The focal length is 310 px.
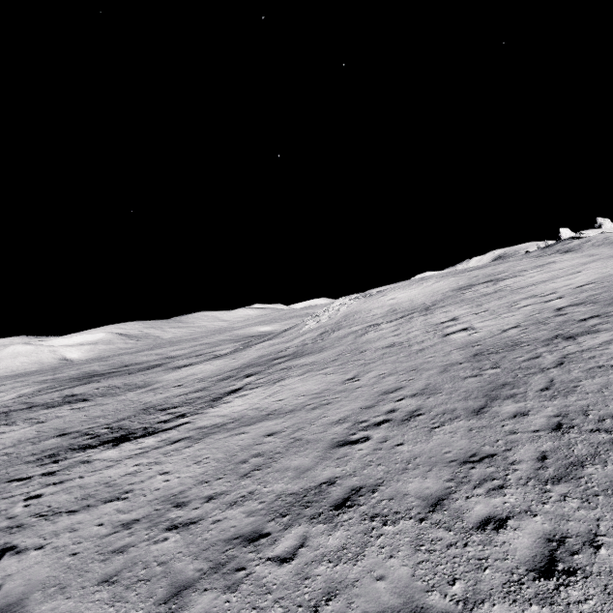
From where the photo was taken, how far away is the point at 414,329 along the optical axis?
22.5 metres

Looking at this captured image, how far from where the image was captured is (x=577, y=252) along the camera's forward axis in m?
37.0

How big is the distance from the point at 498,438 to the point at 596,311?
1086 centimetres

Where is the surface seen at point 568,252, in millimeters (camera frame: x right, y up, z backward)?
(33667, 6830, -39975)

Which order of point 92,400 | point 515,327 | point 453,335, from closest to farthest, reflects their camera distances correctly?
1. point 515,327
2. point 453,335
3. point 92,400

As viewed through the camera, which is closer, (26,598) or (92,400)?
(26,598)

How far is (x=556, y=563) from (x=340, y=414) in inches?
333

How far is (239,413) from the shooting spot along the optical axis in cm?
1729

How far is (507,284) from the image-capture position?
88.4 feet

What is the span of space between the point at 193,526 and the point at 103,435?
1496 cm

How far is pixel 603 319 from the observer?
1334 cm

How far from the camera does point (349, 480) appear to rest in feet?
28.0

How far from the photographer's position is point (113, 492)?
1180cm

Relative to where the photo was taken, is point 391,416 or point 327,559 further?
point 391,416

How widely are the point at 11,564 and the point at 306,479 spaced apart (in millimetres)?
8768

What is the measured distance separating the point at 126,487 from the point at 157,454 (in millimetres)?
2342

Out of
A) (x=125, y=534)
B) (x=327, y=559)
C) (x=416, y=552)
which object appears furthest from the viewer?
(x=125, y=534)

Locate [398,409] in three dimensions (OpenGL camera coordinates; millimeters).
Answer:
(3498, -3929, -11739)

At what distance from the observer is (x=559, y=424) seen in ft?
26.4

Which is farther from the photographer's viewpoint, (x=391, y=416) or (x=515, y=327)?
(x=515, y=327)

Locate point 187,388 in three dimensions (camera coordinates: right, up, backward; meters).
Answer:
(-11.10, -7.65, -28.68)

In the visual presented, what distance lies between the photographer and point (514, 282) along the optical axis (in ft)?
87.8

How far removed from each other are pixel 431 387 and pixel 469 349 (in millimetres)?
4049
